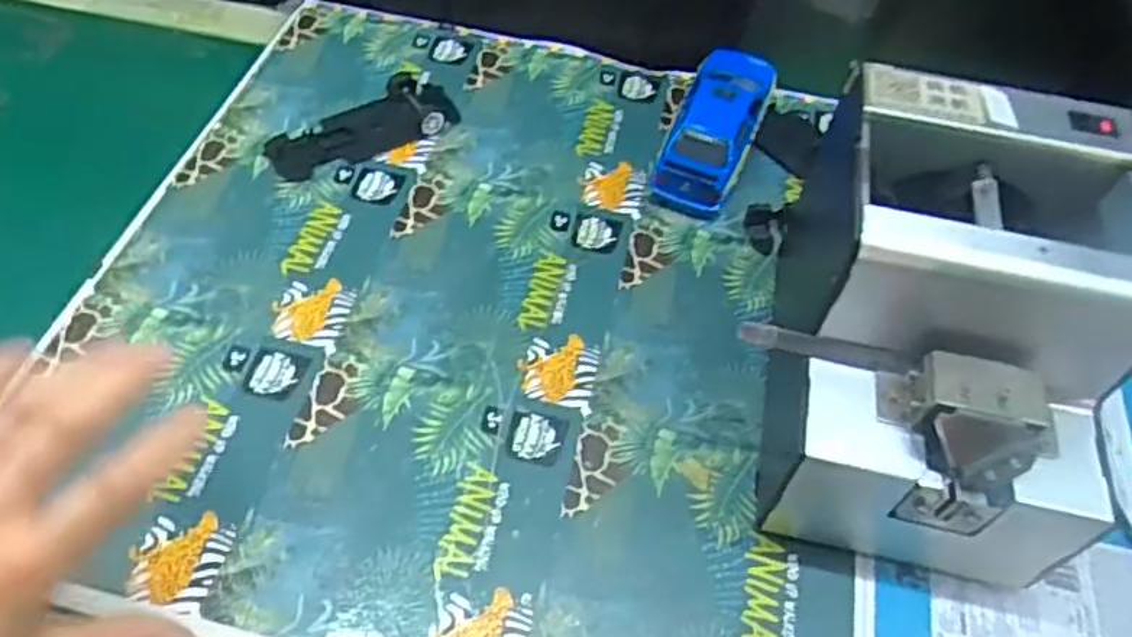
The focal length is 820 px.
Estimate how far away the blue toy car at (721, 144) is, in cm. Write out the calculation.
Opposite edges: (748, 54), (677, 211)
Physical size ≈ 10.9 cm
Apparent size = √((748 - 677)² + (211 - 54)²) = 172 px
Depth = focal length · physical size / apparent size = 820 · 10.9 / 172 = 52.0 cm
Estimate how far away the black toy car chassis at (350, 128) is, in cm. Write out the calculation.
Opposite edges: (278, 176), (444, 89)
Physical size ≈ 12.0 cm
Apparent size = √((444 - 278)² + (176 - 89)²) = 187 px
Depth = focal length · physical size / apparent size = 820 · 12.0 / 187 = 52.6 cm
